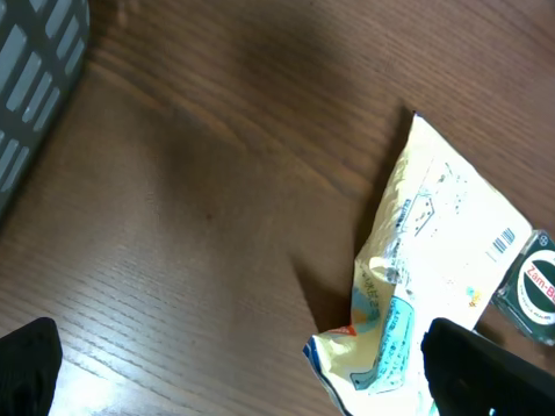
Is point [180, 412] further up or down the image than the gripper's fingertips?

down

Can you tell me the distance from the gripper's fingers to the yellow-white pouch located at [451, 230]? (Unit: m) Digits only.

0.209

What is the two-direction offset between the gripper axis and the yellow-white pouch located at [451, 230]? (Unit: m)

right 0.141 / down 0.051

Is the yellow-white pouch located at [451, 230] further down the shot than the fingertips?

no

